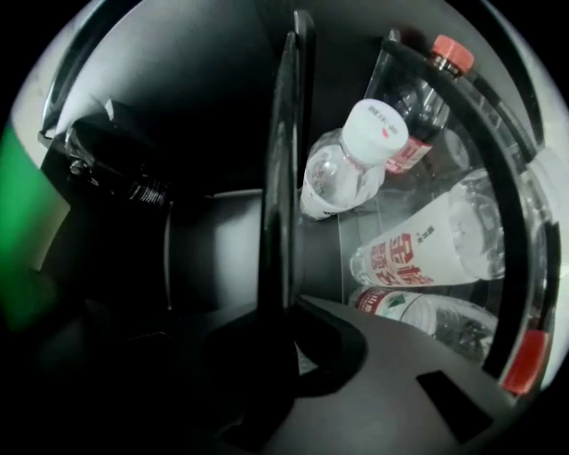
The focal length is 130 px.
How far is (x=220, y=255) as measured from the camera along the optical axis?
0.265 metres

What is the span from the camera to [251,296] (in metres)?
0.251

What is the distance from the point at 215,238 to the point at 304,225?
190 mm

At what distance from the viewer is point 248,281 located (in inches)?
10.05

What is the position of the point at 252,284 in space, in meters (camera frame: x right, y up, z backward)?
(-0.069, -0.111, -0.254)

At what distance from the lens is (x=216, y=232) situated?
0.272m

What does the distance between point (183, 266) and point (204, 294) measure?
0.280 feet

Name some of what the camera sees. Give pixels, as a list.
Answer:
- shelf (285,160)

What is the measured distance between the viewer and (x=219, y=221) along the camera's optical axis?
0.902ft

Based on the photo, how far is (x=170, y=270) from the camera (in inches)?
10.54

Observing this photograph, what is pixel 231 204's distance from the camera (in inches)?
10.95

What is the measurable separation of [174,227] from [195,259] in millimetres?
104

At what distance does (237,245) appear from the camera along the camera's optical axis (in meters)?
0.266

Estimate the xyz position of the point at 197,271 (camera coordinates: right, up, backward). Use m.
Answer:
(-0.198, -0.094, -0.264)

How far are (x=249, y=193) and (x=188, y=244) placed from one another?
0.186 meters
